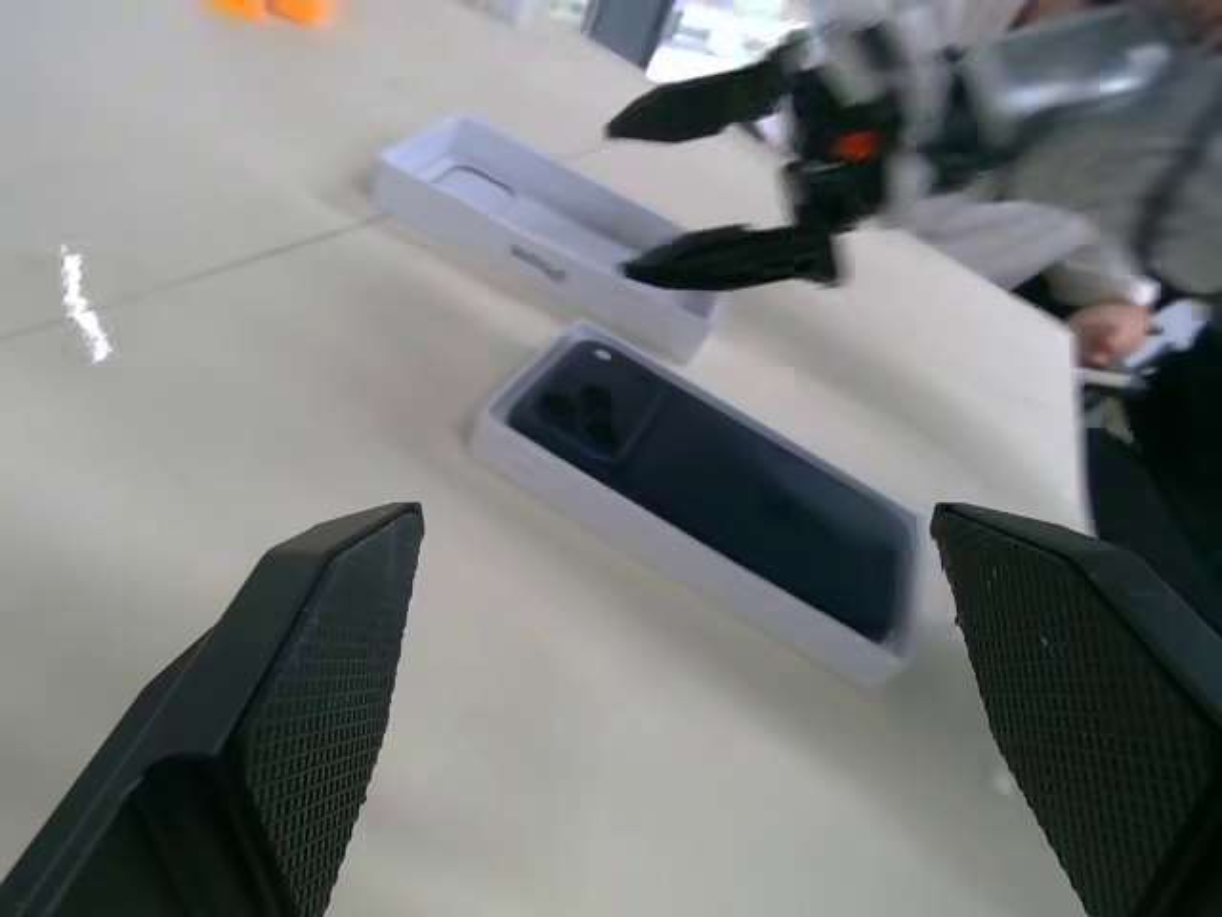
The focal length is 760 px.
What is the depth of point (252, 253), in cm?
28.8
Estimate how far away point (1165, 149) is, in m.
0.274
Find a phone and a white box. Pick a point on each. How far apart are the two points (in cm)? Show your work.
Phone: pixel (825, 539), depth ≈ 28.1 cm
White box: pixel (524, 190), depth ≈ 41.4 cm
Gap in the image plane ≈ 22.1 cm
Depth gap = 41.4 - 28.1 = 13.3 cm
Total distance = sqrt(gap in the image plane^2 + depth gap^2) = sqrt(22.1^2 + 13.3^2) = 25.8 cm
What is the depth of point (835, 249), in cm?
29.2
